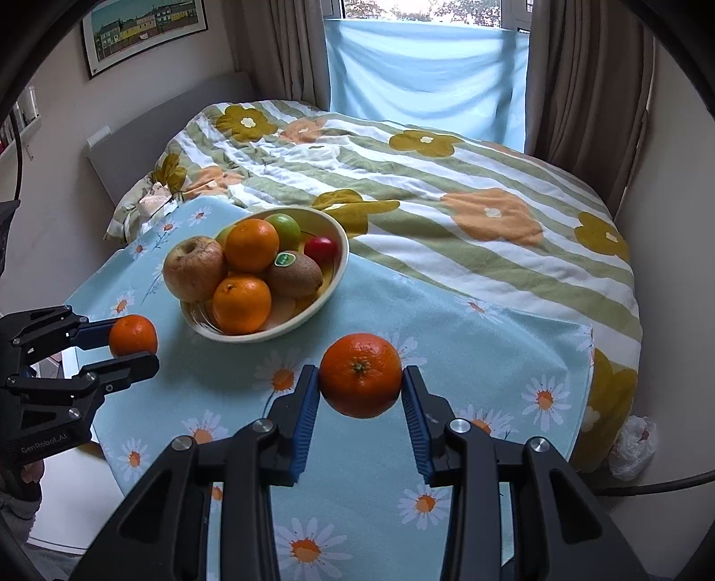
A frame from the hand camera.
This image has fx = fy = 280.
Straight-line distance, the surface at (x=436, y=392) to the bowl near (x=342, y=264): six inches.
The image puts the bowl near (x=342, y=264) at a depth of ten inches.
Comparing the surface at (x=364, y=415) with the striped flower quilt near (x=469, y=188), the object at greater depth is the striped flower quilt near (x=469, y=188).
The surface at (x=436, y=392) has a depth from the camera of nine inches.
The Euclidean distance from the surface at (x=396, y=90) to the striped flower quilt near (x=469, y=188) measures thirty-six inches.
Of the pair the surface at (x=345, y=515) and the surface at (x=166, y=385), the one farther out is the surface at (x=166, y=385).
